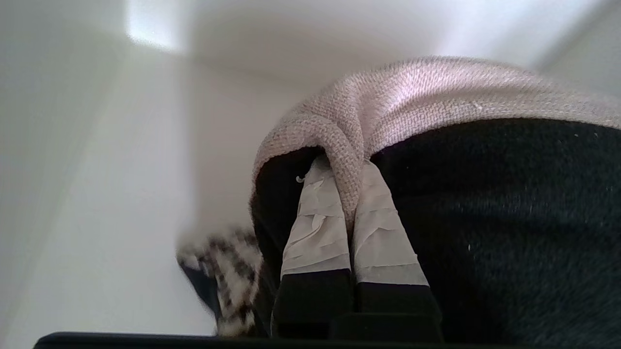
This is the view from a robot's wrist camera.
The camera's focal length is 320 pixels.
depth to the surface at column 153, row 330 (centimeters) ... 27.7
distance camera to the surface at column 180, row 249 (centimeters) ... 31.9
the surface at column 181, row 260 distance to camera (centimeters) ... 31.5
